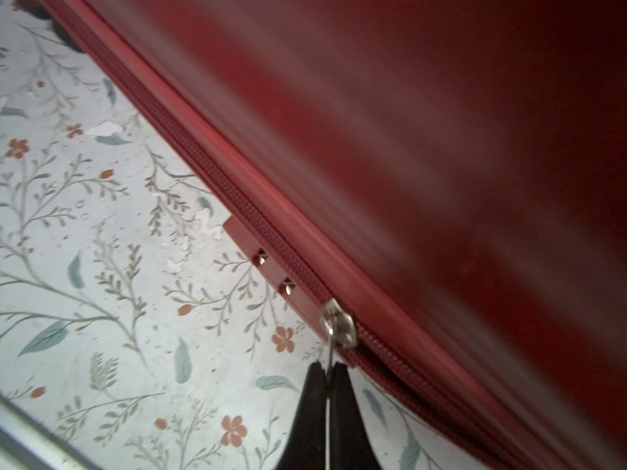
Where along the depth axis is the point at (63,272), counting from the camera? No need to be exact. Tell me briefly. Looking through the camera, the point at (63,272) is about 22cm away.
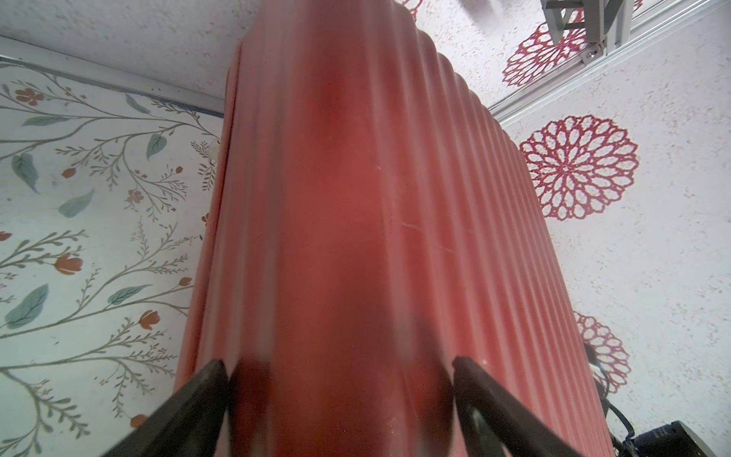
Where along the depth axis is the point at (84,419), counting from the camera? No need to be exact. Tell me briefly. Looking through the camera, the point at (84,419) is about 19cm away.
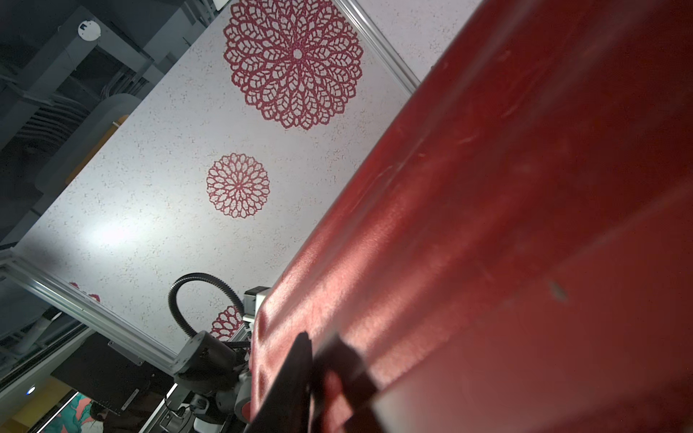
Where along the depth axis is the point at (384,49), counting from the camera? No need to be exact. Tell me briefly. Looking through the camera, the point at (384,49) is about 69cm away.
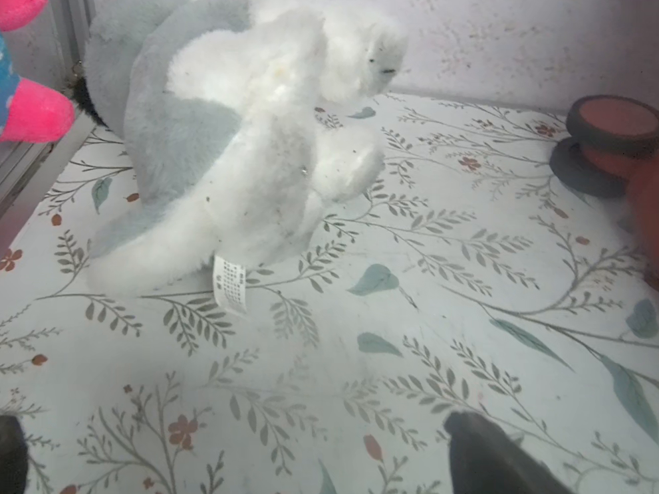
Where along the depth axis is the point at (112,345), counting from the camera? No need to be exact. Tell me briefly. Looking through the camera, the point at (112,345) is about 21cm away.
